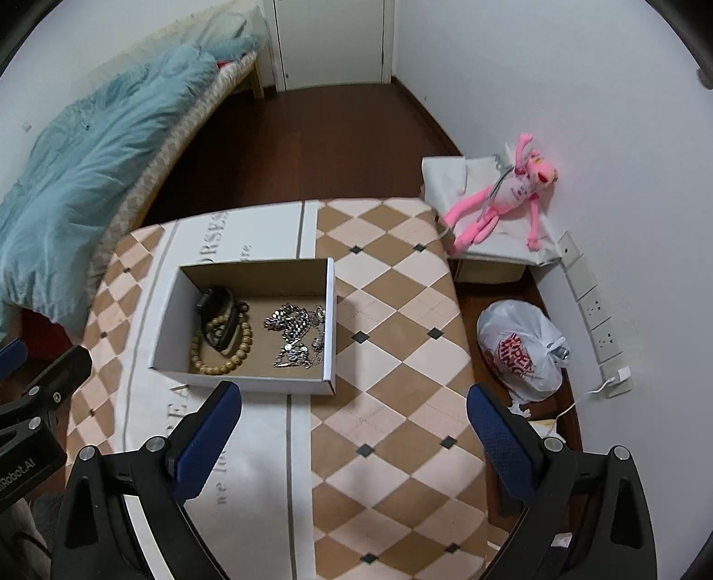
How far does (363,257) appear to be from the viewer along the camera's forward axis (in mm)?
356

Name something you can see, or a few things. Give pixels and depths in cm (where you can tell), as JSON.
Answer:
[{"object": "open white cardboard box", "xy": [329, 314], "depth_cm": 23.6}, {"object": "white lettered strip", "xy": [253, 466], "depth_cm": 22.6}, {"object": "wooden bead bracelet", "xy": [218, 362]}, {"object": "pink plush toy", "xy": [505, 199], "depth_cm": 68.9}, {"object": "black band", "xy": [218, 309]}, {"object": "white plastic bag", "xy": [521, 345], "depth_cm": 54.5}]

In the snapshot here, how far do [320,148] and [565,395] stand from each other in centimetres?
143.4

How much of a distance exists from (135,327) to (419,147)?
1416 millimetres

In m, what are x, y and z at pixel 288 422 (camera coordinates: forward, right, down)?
(0.252, -0.068, 0.132)

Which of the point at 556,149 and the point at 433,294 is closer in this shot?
the point at 433,294

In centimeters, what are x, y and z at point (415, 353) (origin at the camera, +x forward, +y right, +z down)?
(29.0, 6.3, 6.7)

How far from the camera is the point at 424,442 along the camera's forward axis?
0.24 metres

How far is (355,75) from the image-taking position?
178.1cm

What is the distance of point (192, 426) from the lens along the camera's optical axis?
0.07 meters

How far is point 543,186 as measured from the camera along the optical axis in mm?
573

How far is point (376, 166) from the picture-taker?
1.19 meters

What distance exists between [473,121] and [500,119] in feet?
0.68

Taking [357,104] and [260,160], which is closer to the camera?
[260,160]

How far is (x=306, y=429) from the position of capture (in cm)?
24.9

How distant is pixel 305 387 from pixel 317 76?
2.36 metres

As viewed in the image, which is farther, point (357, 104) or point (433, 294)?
point (357, 104)

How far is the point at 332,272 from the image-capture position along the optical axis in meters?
0.26
